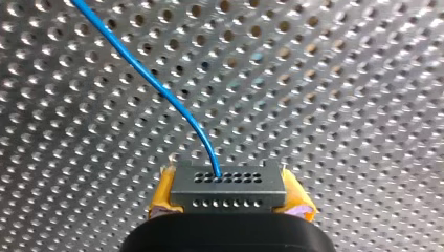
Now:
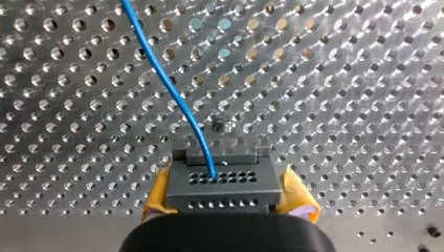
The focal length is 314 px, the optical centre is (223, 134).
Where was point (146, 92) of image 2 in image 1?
hidden
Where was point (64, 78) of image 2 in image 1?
hidden
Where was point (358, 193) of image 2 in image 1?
out of view
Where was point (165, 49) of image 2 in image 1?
hidden
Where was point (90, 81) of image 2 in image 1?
hidden
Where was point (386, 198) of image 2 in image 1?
out of view
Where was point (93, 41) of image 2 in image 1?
hidden
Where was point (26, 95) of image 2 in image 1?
hidden
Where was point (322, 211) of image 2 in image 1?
out of view
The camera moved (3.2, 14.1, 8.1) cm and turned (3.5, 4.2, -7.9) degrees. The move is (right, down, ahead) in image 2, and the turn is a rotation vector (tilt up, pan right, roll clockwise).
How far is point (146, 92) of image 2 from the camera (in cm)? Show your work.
In image 1: hidden, so can't triangulate
Estimated depth ~ 24.3 cm
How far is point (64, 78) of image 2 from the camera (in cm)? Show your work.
In image 1: hidden, so can't triangulate
Estimated depth ~ 24.0 cm
